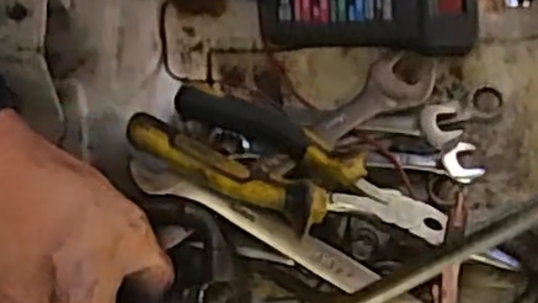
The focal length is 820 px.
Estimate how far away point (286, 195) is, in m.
0.39
